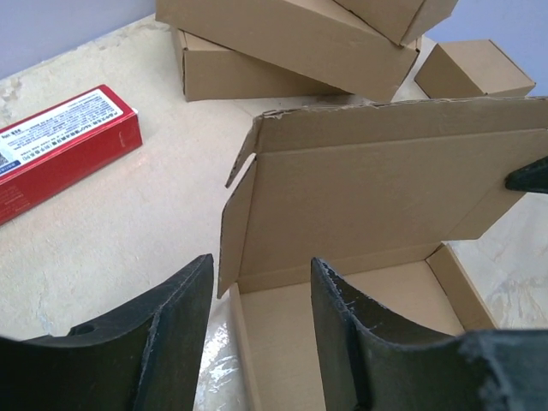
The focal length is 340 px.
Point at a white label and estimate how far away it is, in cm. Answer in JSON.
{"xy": [46, 132], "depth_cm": 26.9}
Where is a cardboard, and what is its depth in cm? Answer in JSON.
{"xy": [322, 43], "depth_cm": 31.8}
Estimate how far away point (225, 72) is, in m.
0.361
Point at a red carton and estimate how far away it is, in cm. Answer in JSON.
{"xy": [57, 145], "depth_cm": 26.5}
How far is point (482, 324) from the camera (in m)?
0.291
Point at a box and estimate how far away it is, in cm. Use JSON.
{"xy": [459, 68], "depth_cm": 43.1}
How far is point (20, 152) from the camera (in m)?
0.255
